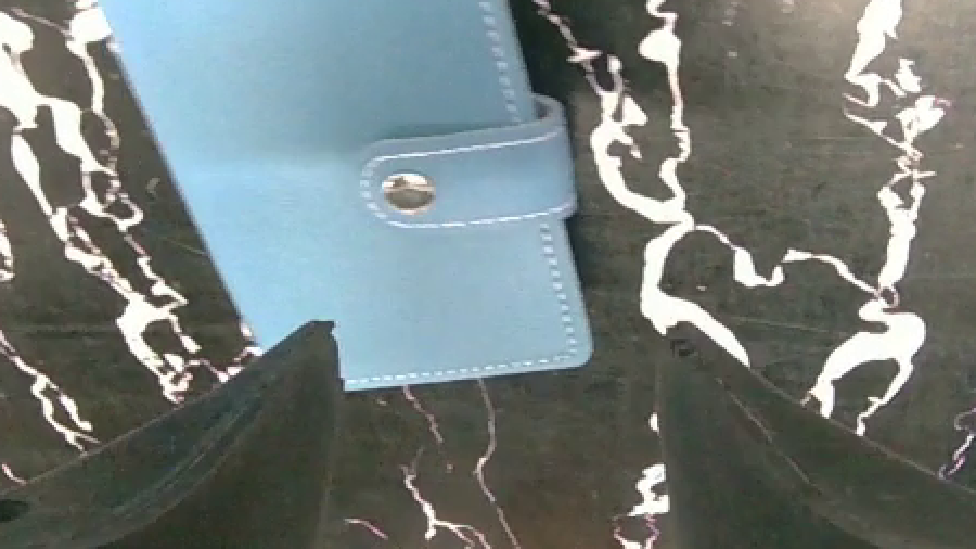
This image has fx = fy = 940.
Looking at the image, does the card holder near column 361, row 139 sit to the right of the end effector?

no

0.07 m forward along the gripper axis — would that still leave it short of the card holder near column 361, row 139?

no

